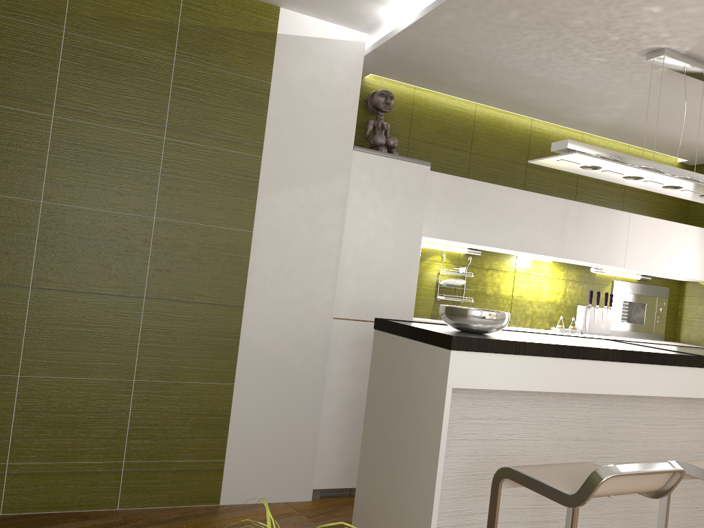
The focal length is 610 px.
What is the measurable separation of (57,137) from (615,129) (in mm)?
3840

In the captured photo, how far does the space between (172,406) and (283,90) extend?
182 cm

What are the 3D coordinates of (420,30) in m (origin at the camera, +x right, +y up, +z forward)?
(0.37, 1.25, 3.26)

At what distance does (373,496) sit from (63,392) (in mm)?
1583

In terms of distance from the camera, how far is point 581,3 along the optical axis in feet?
9.06

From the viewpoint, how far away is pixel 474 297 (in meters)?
4.52

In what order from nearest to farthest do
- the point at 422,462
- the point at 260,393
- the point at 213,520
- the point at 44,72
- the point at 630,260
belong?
the point at 422,462 < the point at 44,72 < the point at 213,520 < the point at 260,393 < the point at 630,260

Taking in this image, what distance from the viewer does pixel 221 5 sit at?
3244 mm

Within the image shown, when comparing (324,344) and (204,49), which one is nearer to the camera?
(204,49)

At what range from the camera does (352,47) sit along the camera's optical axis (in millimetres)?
3562

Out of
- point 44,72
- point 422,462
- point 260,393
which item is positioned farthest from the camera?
point 260,393

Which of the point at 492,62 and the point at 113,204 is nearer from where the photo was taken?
the point at 113,204

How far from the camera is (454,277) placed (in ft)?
14.6

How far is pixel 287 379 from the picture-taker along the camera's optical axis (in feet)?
11.3

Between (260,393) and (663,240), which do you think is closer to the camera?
(260,393)

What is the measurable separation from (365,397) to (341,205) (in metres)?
1.15

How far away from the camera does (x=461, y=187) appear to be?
4055 millimetres

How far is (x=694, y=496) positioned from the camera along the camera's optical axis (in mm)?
3173

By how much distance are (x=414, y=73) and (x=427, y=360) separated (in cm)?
219

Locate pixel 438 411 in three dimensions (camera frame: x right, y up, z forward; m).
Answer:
(0.33, -0.56, 2.32)

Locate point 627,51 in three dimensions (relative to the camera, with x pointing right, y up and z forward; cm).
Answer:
(146, 112, 322)

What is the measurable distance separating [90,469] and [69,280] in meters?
0.95

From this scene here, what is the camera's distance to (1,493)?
2881 mm
